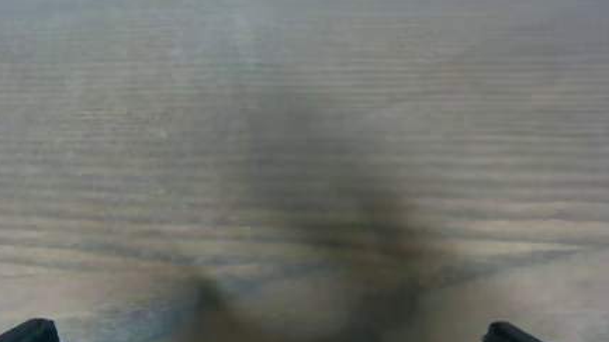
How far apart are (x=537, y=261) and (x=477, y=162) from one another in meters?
0.048

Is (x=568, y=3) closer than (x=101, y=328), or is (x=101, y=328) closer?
(x=101, y=328)

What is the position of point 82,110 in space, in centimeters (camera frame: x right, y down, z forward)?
(-10.9, -3.0, 21.6)

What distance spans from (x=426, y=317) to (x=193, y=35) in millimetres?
179

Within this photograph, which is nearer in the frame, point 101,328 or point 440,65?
point 101,328

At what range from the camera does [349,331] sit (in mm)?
172

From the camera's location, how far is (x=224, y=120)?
0.711ft

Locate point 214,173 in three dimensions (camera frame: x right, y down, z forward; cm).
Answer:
(-4.1, 0.1, 20.2)

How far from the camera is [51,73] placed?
0.742 feet

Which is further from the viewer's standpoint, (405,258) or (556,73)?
(556,73)

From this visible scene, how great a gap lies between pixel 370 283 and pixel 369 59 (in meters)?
0.117

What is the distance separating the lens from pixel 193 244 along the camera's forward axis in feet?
0.608

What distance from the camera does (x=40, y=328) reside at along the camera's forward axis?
0.274 ft

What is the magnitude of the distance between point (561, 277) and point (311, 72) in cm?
14.2

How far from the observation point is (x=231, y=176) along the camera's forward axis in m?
0.202

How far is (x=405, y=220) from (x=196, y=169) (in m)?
0.094

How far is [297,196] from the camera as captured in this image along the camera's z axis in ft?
0.651

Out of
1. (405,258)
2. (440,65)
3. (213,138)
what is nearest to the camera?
(405,258)

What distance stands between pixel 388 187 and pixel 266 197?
0.053 m

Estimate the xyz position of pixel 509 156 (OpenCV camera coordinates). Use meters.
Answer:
(0.092, -0.006, 0.214)

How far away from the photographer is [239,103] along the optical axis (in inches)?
8.73

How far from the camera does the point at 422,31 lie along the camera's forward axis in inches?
9.88

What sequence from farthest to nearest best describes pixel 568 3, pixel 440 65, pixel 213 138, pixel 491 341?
pixel 568 3 > pixel 440 65 > pixel 213 138 > pixel 491 341
